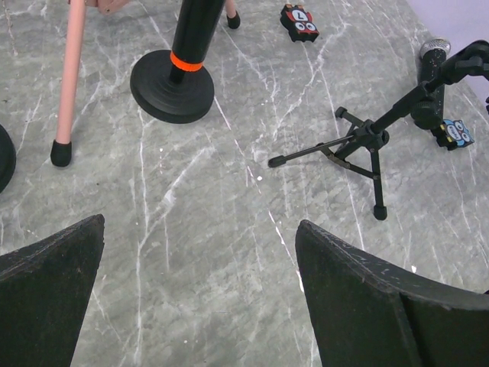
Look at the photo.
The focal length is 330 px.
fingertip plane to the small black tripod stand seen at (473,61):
18.1 cm
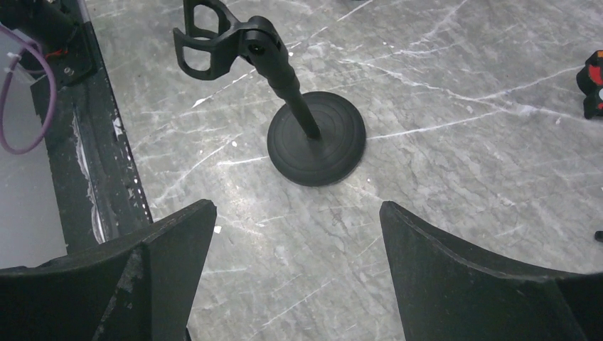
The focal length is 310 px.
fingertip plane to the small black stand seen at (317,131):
16.9 cm
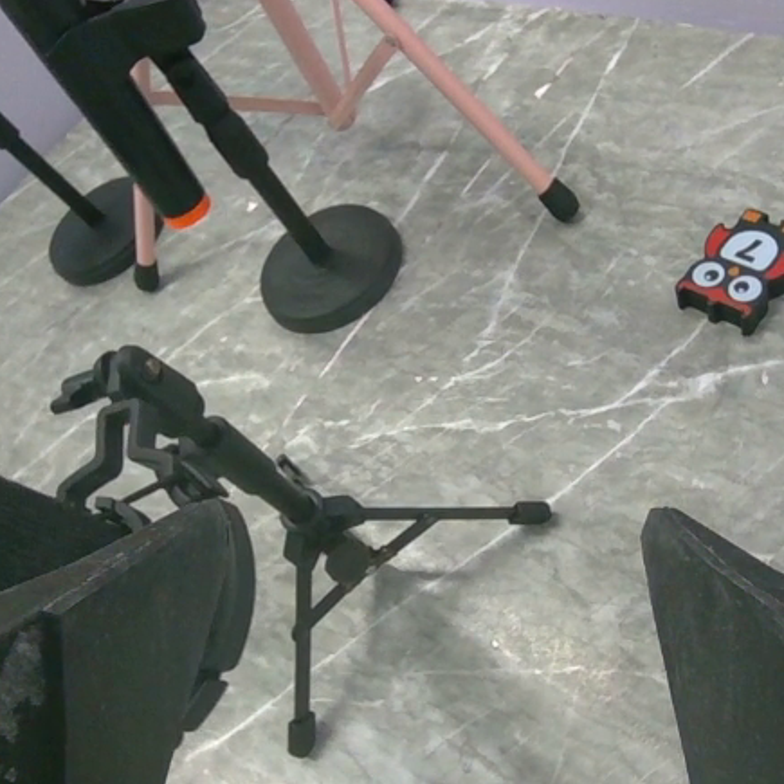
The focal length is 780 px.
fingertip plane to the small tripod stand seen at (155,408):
9.5 cm
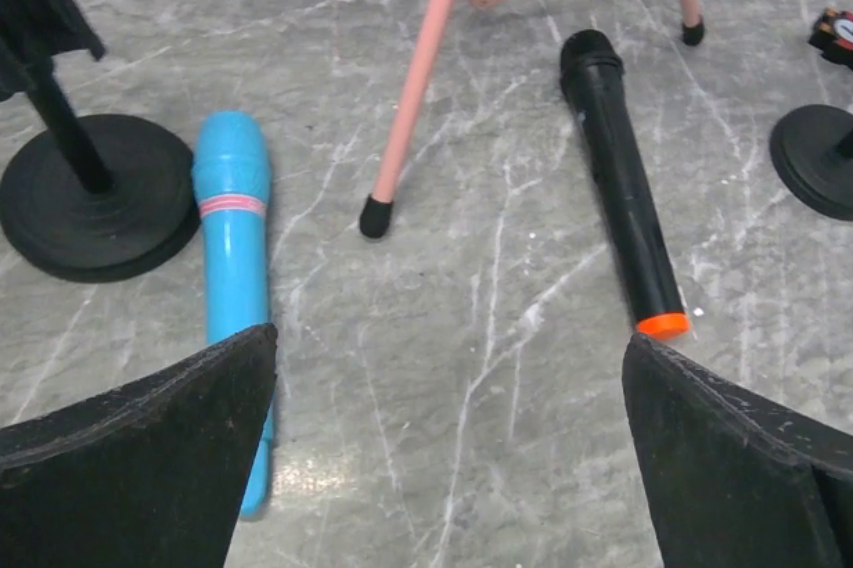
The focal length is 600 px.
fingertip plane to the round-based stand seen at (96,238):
14.9 cm
